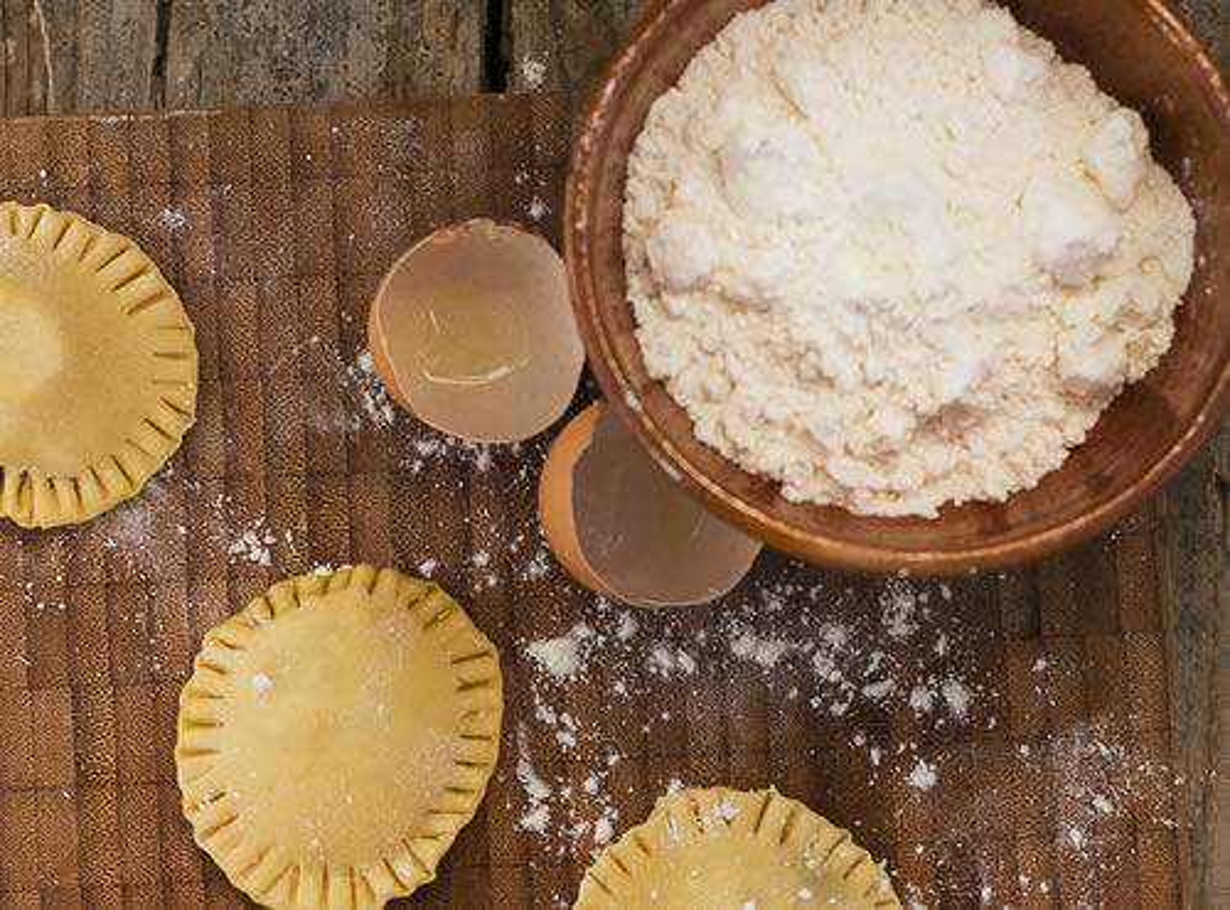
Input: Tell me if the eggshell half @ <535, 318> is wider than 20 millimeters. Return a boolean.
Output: true
